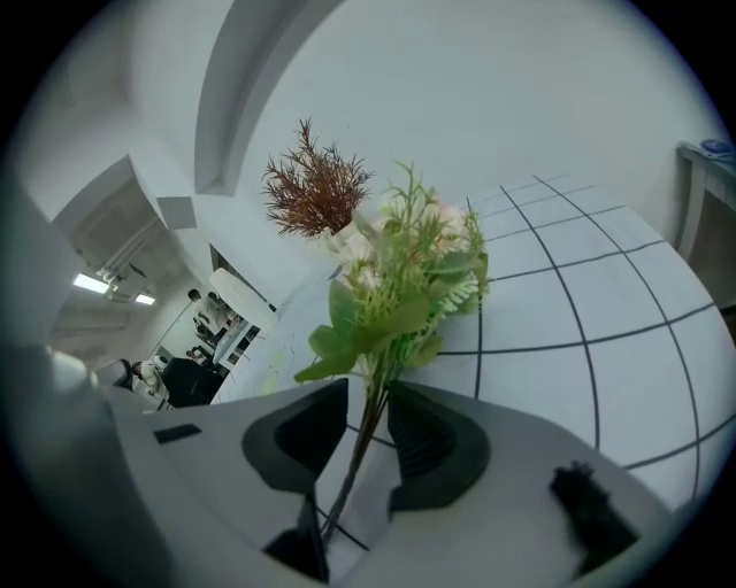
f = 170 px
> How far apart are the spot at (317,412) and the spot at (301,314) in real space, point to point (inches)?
My estimate is 12.6 inches.
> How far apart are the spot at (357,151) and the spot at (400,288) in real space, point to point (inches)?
My estimate is 19.4 inches.
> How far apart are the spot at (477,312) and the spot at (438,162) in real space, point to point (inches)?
My estimate is 16.1 inches.
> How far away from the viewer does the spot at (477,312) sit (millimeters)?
About 124 millimeters.
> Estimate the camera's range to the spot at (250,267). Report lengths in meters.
It's 0.867 meters away.
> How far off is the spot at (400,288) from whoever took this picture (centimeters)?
10.6 centimeters.
